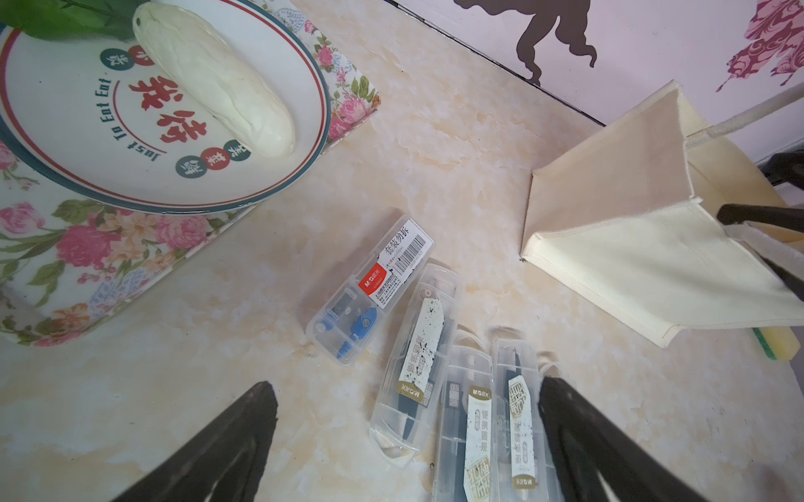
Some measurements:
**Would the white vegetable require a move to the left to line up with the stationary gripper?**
Nope

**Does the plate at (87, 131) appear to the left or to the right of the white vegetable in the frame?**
Left

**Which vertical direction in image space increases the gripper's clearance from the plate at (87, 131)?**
Down

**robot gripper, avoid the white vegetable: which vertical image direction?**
Down

